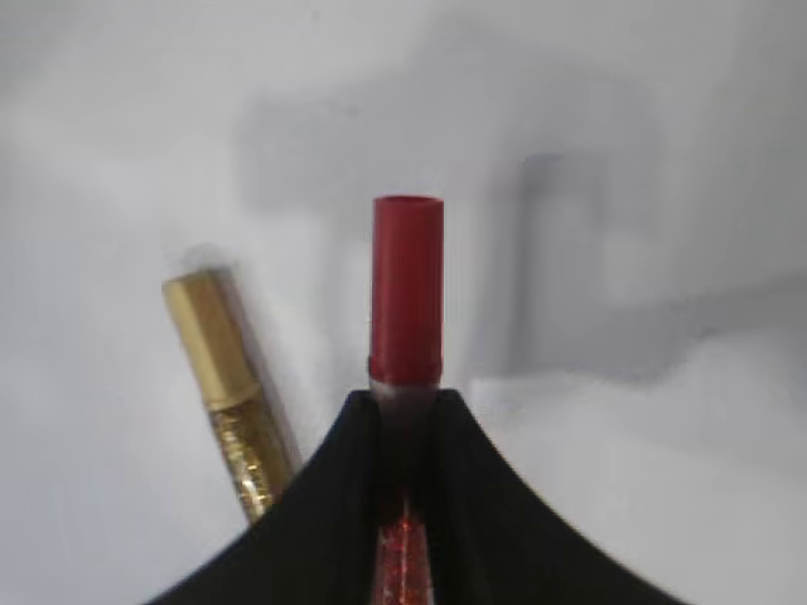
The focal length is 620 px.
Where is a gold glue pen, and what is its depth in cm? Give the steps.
Pixel: (242, 421)
Opposite edges: (205, 403), (259, 383)
Apparent span = √((259 - 205)² + (403 - 383)²) = 58 px
Real span ≈ 1.4 cm
Distance from the camera = focal length × real span / apparent span = 620 × 1.4 / 58 = 15.0 cm
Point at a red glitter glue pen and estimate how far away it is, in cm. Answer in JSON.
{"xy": [407, 230], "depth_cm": 10.2}
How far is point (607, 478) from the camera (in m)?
0.14
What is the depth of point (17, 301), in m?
0.18
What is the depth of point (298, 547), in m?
0.07
